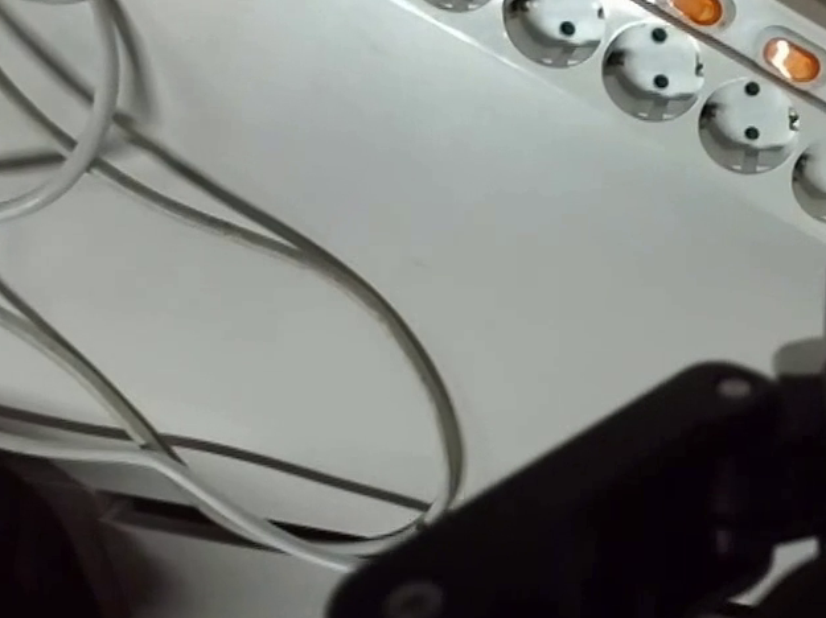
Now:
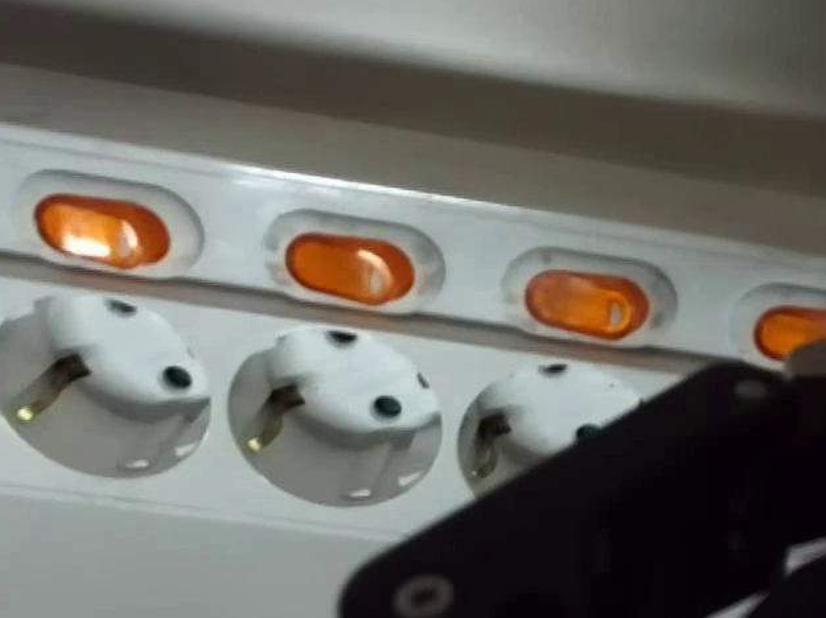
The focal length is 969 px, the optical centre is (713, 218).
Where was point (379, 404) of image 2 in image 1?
[564, 26]
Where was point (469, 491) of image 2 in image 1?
[599, 79]
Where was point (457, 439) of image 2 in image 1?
[606, 48]
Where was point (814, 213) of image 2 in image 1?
[814, 5]
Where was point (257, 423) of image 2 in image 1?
[509, 8]
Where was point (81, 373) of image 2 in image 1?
out of view
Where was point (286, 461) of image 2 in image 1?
[515, 32]
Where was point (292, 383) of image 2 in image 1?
out of view
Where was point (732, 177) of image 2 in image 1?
out of view
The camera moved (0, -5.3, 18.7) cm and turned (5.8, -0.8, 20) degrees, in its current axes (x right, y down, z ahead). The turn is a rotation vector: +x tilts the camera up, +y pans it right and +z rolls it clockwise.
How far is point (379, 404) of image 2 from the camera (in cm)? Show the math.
In image 1: (564, 26)
Lens distortion: small
Corrected for the turn = (564, 26) rotated by (-5.8, 0.8, -20) degrees = (540, 184)
Parallax in y = 184 − 404 = -220 px
Pixels from centre = 184 − 218 = -34 px
Depth = (focal length × move down − pixels from centre × move ahead) / parallax = (969 × (-5.3) − (-34) × 18.7) / (-220) = (-5135.7 − (-635.8)) / (-220) = -4499.9 / (-220) = 20.5 cm
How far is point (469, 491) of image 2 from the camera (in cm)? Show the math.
In image 1: (599, 79)
Lens distortion: small
Corrected for the turn = (599, 79) rotated by (-5.8, 0.8, -20) degrees = (590, 221)
Parallax in y = 221 − 491 = -270 px
Pixels from centre = 221 − 218 = 3 px
Depth = (focal length × move down − pixels from centre × move ahead) / parallax = (969 × (-5.3) − 3 × 18.7) / (-270) = (-5135.7 − 56.1) / (-270) = -5191.8 / (-270) = 19.2 cm
